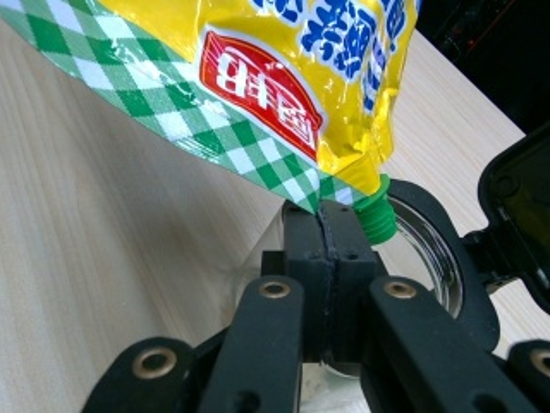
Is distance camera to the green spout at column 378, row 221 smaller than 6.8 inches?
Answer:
Yes.
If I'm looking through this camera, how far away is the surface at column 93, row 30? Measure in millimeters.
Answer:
About 69 millimeters.
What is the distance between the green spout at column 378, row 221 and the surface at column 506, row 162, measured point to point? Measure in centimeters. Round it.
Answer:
About 6 centimeters.
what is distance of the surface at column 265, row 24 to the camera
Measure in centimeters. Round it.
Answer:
About 9 centimeters.
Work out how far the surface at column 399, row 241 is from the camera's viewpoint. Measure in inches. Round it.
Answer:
About 6 inches.
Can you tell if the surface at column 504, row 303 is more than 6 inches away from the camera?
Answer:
Yes.
